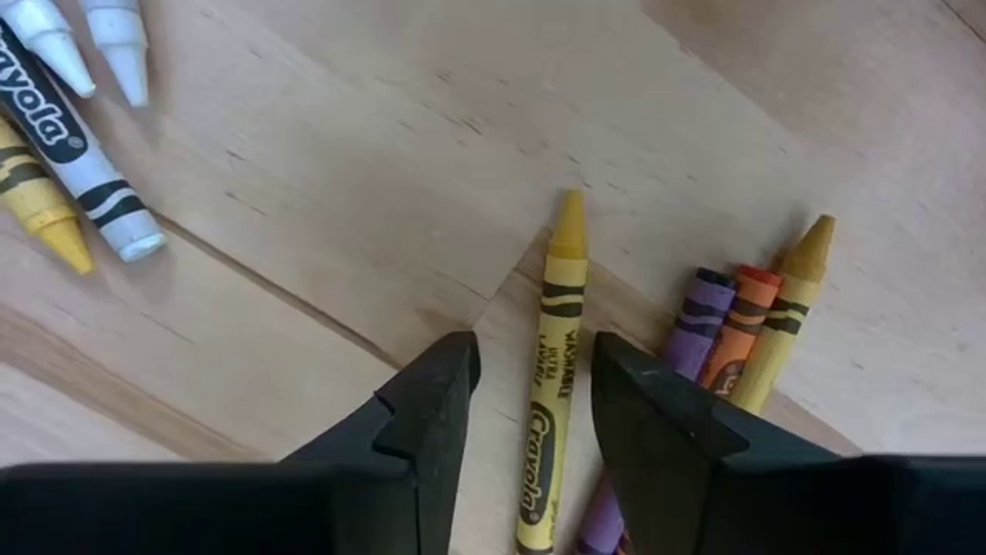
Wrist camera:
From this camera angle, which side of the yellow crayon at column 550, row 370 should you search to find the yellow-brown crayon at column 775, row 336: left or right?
right
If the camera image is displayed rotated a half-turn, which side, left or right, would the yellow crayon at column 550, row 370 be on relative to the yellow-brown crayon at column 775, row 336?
right
